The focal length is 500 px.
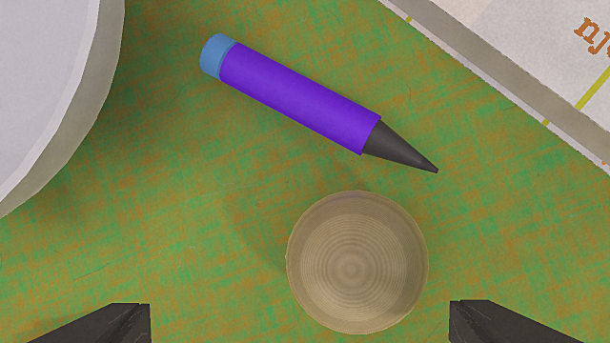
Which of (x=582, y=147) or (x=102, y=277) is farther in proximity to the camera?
(x=102, y=277)

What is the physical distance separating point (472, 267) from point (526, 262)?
0.017 m

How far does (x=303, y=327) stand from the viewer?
0.573 ft

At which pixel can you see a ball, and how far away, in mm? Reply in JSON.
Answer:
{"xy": [356, 262], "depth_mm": 131}

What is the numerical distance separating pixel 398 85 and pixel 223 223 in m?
0.079

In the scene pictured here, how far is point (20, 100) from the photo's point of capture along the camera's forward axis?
0.193 m

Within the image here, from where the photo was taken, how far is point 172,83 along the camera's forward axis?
188mm

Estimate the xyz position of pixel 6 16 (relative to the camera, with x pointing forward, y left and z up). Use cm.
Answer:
(19.6, 11.7, 6.1)

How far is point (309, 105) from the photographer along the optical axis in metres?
0.164

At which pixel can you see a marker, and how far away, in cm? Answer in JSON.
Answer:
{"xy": [307, 102], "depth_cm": 16.4}

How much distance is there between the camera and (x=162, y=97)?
0.188m

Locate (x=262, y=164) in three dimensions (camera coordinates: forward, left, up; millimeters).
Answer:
(181, 15, 3)

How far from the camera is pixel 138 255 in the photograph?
186 millimetres

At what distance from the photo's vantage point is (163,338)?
0.599 ft

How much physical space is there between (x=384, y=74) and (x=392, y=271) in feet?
0.244

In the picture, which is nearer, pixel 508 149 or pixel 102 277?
pixel 508 149

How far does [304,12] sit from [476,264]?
0.349 feet

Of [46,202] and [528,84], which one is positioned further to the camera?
[46,202]

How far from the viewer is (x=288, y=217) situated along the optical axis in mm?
178
